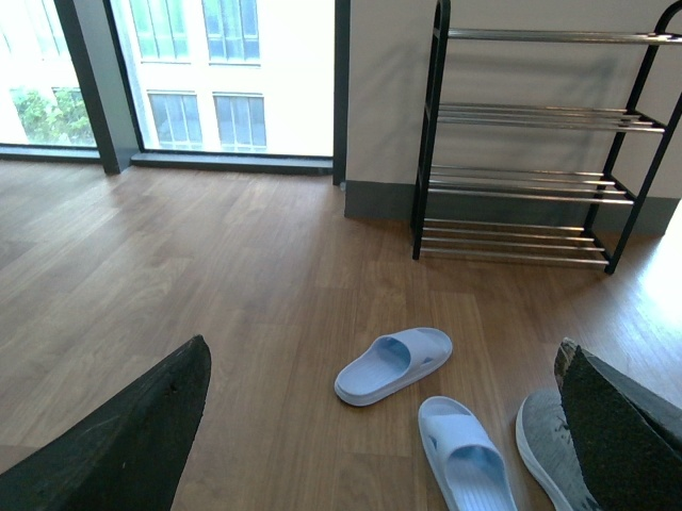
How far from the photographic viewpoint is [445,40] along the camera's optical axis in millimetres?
787

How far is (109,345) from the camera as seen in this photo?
81.7 cm

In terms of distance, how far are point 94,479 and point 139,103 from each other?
1.959 m

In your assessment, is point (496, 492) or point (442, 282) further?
point (442, 282)

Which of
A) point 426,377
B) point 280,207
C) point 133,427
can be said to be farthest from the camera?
point 280,207

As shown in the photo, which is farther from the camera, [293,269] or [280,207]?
[280,207]

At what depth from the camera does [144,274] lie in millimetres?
1025

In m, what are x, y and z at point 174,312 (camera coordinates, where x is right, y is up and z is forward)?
(-0.352, -0.108, 0.900)

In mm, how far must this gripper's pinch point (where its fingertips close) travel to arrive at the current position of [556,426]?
657

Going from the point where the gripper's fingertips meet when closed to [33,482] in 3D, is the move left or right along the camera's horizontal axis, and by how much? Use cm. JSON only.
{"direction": "left", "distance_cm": 5.0}

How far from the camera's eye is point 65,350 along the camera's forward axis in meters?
0.804

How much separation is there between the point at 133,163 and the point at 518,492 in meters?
1.695

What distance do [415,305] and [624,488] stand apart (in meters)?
0.848

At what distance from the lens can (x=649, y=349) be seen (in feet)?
2.639

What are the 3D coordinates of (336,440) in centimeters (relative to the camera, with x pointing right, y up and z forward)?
(-0.6, -27.3, 64.8)

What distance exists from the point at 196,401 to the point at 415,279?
928mm

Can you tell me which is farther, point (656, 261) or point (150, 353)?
point (656, 261)

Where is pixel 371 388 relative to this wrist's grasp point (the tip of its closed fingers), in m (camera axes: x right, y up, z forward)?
(0.042, -0.186, 0.593)

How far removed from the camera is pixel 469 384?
2.417 feet

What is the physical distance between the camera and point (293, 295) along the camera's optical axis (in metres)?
0.949

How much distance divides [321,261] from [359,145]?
1.150 feet

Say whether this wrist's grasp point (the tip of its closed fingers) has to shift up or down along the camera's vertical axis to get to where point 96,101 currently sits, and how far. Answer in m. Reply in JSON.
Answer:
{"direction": "up", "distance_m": 0.597}

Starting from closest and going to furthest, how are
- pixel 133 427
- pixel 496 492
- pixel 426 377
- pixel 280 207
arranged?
pixel 133 427 → pixel 496 492 → pixel 426 377 → pixel 280 207

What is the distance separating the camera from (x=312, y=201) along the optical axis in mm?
1379

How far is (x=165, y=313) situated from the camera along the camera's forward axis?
897 mm

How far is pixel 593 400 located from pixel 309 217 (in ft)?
3.983

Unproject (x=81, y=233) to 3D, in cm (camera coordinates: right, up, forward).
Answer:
(-73.5, 7.9, 119.9)
